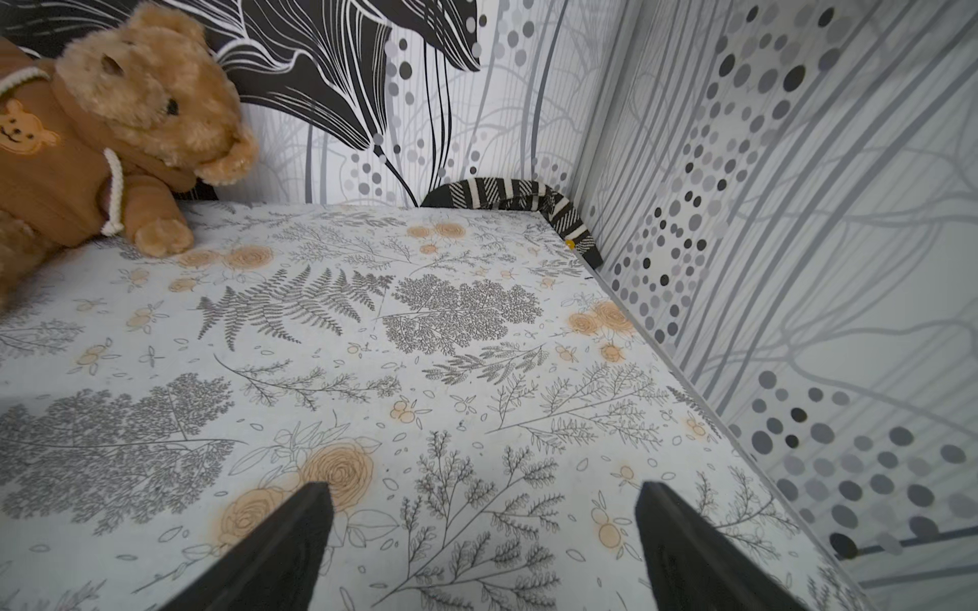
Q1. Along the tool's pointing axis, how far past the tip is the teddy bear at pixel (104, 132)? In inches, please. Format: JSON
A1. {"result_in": 9.8}

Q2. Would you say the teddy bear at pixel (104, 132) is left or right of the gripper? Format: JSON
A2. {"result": "left"}

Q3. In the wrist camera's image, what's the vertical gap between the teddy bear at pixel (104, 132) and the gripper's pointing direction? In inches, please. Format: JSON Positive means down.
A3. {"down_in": -3.2}

